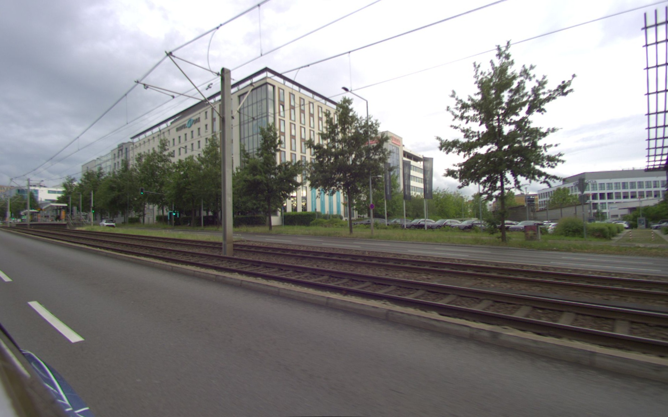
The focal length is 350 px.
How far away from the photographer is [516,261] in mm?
12366

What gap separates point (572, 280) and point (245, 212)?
167 ft

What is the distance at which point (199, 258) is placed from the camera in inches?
511

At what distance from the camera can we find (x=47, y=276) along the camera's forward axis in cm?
860

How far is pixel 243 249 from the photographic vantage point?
1709 centimetres

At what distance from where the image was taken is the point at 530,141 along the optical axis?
60.9 feet

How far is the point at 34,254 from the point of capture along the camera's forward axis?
46.2ft

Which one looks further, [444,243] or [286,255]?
[444,243]

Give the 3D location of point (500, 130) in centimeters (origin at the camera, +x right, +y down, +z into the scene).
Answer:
(1061, -464, 2144)

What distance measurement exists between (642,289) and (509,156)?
49.1 ft

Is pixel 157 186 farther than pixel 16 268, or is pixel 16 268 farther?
pixel 157 186

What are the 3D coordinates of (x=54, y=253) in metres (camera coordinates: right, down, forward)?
(-11.25, 1.83, 14.21)

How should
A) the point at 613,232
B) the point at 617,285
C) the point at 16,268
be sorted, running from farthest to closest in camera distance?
1. the point at 613,232
2. the point at 16,268
3. the point at 617,285

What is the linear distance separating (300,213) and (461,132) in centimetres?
4212

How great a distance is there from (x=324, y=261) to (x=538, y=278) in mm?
6157

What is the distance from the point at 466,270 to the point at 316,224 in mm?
39715

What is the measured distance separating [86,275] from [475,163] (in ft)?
63.5

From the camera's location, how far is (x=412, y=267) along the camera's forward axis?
1094cm

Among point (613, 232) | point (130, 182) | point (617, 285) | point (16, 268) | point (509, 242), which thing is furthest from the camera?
point (130, 182)

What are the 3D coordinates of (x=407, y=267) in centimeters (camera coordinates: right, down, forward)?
(246, 181, 1086)

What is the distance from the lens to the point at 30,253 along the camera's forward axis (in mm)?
14286

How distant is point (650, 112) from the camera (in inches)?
1286

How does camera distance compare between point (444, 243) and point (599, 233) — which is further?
point (599, 233)
